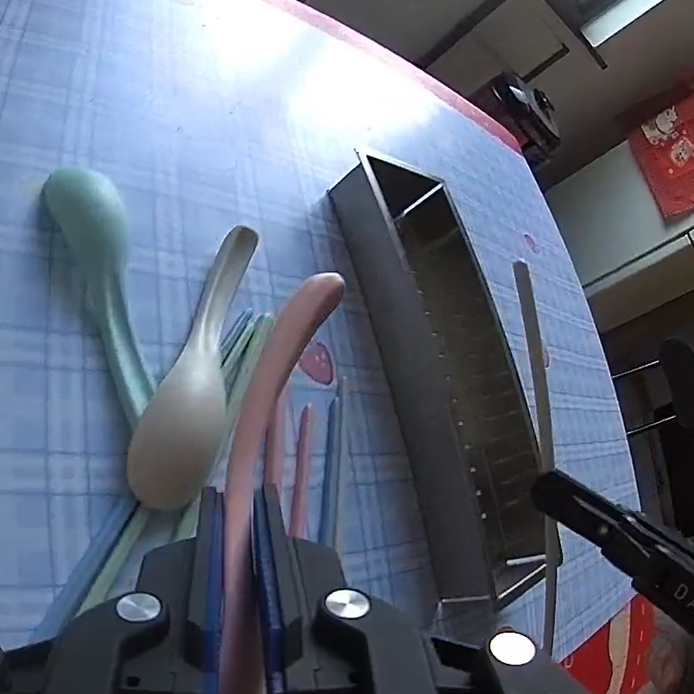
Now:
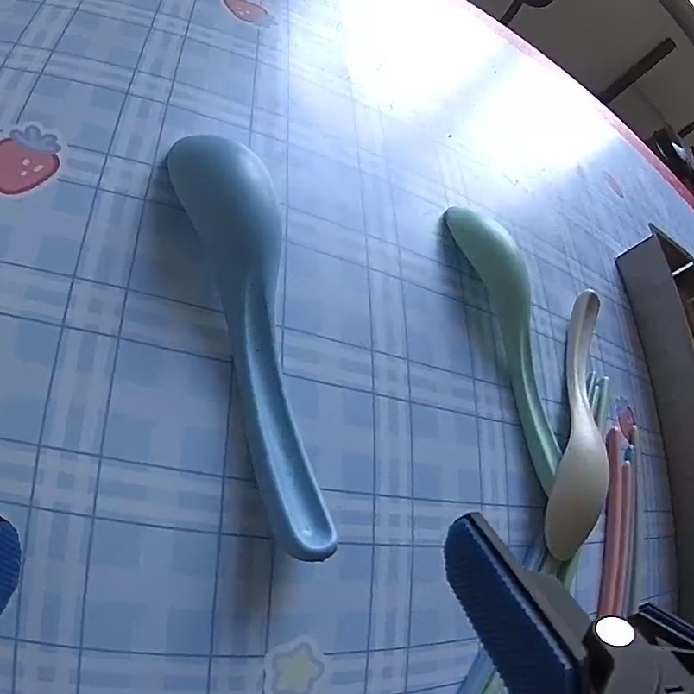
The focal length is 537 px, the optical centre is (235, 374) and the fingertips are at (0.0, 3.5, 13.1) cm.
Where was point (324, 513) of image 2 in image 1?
out of view
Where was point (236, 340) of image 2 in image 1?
out of view
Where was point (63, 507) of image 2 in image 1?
out of view
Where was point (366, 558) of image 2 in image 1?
out of view
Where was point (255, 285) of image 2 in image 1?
out of view
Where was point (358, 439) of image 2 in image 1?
out of view
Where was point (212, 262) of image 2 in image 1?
out of view
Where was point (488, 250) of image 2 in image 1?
[75, 205]
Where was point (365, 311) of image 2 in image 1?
out of view
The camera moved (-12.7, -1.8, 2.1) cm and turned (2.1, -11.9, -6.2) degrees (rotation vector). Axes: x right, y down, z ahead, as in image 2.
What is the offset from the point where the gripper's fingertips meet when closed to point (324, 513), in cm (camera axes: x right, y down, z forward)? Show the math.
Same point in image 1: out of view, so can't triangulate
Depth by eye: about 14.3 cm
Right of the camera = (x - centre x) * depth / focal length = (324 - 235) * 14.3 / 537 = 2.4 cm
Down from the camera = (y - centre y) * depth / focal length = (513 - 374) * 14.3 / 537 = 3.7 cm
From the fingertips = (right, down, depth) - fingertips = (2.4, 3.7, 14.3) - (0.0, 3.5, 13.1) = (2.4, 0.2, 1.2) cm
Between the fingers? maybe
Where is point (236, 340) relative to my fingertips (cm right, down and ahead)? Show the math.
Same point in image 1: out of view, so can't triangulate
Depth by eye: about 16.0 cm
Right of the camera = (x - centre x) * depth / focal length = (236 - 235) * 16.0 / 537 = 0.0 cm
Down from the camera = (y - centre y) * depth / focal length = (340 - 374) * 16.0 / 537 = -1.0 cm
From the fingertips = (right, down, depth) - fingertips = (0.0, -1.0, 16.0) - (0.0, 3.5, 13.1) = (0.0, -4.5, 2.9) cm
Between the fingers? no
